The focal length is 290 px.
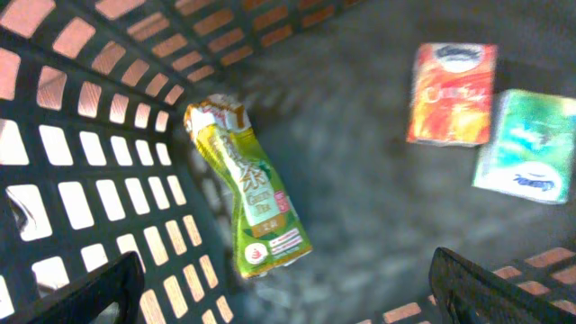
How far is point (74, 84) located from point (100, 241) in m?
0.092

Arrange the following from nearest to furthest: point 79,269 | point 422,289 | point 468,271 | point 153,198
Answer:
point 468,271 < point 79,269 < point 153,198 < point 422,289

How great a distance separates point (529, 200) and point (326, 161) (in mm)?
159

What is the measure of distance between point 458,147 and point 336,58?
0.124 m

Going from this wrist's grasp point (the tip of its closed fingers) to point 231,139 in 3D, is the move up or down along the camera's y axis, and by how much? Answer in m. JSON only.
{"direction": "up", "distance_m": 0.050}

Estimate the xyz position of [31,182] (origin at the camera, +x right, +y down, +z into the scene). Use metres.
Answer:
(-0.121, 0.009, 0.135)

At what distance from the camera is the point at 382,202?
0.787 feet

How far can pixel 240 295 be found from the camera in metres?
0.250

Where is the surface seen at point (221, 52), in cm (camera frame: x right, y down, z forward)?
(-5.3, -8.6, 22.8)

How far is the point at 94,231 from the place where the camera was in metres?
0.155

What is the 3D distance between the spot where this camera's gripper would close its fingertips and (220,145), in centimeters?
12.2

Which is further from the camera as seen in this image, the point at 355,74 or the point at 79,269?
the point at 355,74

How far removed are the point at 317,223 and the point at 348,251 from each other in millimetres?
34

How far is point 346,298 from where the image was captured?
24.0cm

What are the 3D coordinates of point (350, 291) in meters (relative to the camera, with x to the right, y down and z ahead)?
(0.051, 0.106, 0.240)

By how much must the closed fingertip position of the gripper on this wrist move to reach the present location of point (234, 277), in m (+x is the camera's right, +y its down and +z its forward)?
(-0.046, 0.066, 0.157)

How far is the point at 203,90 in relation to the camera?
10.21 inches

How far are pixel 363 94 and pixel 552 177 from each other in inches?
5.64

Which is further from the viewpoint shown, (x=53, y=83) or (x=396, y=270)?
(x=396, y=270)

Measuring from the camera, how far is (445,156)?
0.766 feet

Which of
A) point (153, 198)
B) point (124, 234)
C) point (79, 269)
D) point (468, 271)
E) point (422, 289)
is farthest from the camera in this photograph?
point (422, 289)

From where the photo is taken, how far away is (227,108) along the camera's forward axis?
0.714 feet

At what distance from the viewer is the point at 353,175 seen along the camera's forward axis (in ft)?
0.801

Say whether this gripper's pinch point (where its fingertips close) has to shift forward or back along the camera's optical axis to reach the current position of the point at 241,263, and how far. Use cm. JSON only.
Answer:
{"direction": "forward", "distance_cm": 10.1}

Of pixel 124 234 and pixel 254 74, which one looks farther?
pixel 254 74

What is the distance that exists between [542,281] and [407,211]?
9.1 cm

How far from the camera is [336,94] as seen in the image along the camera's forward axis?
9.79 inches
